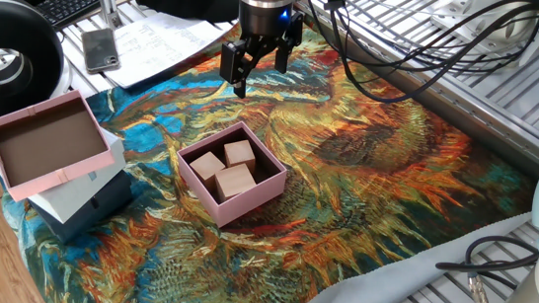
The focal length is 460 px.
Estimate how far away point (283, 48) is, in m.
0.702
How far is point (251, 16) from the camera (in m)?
0.614
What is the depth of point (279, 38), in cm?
67.5
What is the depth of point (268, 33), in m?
0.629
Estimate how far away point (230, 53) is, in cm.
64.0
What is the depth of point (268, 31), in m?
0.626
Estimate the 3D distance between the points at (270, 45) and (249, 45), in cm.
4.9
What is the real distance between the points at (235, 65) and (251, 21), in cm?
6.6
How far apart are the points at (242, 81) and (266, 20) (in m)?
0.108
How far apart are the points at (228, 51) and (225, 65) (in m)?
0.032
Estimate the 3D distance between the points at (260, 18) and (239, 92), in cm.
13.2
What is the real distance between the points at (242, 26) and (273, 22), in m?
0.048
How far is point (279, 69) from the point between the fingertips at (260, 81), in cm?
4.3
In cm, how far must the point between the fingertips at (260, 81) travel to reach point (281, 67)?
4.4
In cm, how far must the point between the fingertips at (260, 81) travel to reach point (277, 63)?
4.5
